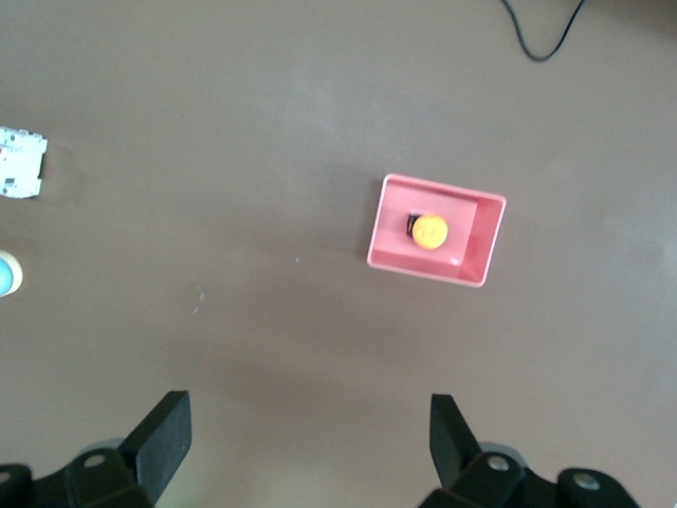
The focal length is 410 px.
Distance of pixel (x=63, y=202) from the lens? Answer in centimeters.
Roughly 53.8cm from the viewpoint.
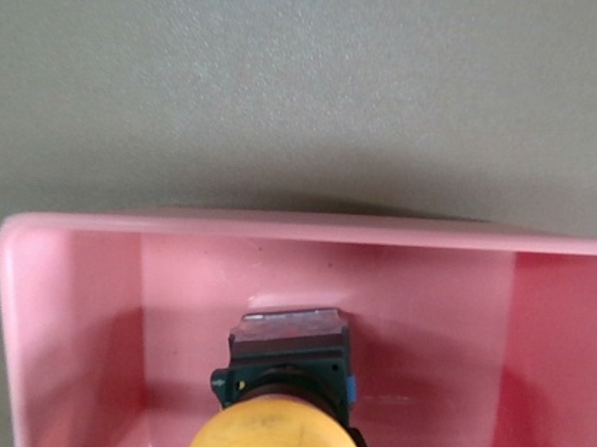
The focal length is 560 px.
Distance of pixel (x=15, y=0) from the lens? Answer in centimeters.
Roughly 18.6cm from the viewpoint.
